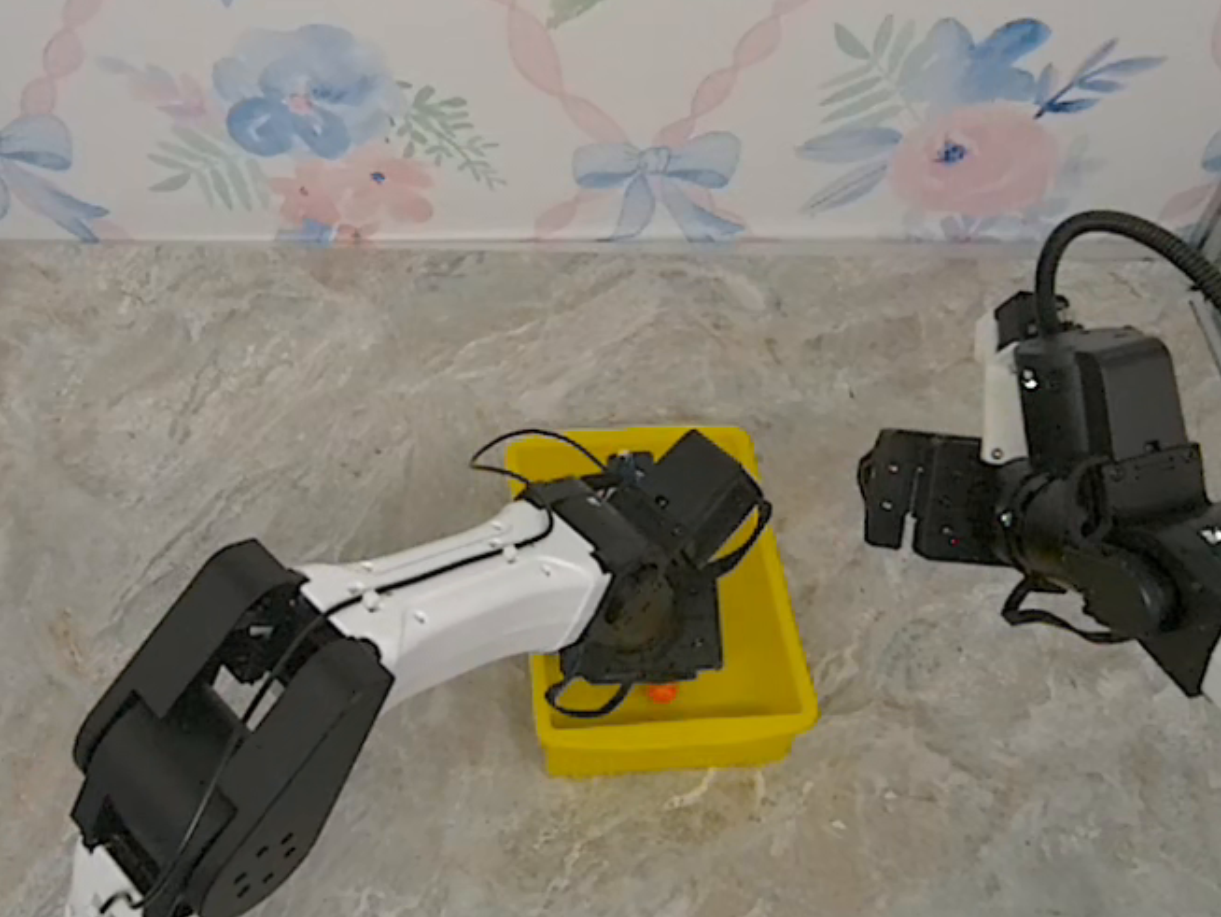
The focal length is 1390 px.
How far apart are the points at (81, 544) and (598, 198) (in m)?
0.524
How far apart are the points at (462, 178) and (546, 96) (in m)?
0.108
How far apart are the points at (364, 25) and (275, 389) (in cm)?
29.6
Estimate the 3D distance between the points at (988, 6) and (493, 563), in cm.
69.2
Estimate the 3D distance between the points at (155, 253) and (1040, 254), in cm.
77.6
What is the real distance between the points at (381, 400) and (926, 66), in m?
0.514
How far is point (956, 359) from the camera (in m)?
1.152
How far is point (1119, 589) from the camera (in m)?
0.585
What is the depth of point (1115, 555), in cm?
59.3
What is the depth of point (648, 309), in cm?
119.2
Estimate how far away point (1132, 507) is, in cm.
61.8
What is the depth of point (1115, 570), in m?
0.584
